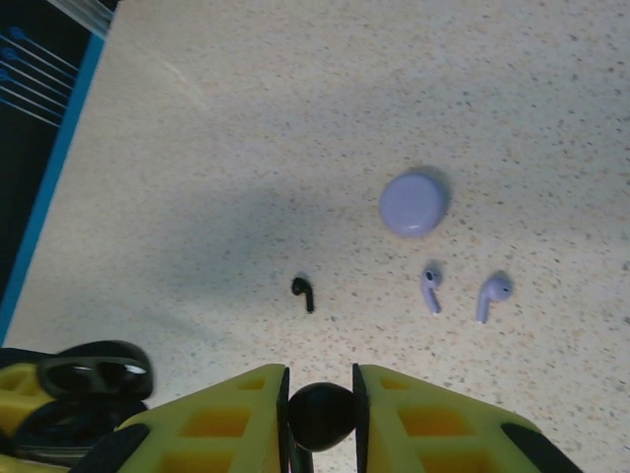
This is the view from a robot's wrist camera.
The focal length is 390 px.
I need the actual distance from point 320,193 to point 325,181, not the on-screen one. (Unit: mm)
Around 12 millimetres.
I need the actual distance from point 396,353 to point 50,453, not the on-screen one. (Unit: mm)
Around 211 millimetres.
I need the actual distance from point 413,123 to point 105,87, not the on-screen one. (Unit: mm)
Around 525 millimetres.
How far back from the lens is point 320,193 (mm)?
Around 347 millimetres.
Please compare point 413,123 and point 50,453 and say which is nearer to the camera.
Point 50,453.
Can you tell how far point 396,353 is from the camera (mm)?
Around 279 millimetres.
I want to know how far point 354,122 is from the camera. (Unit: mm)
Around 349 millimetres.
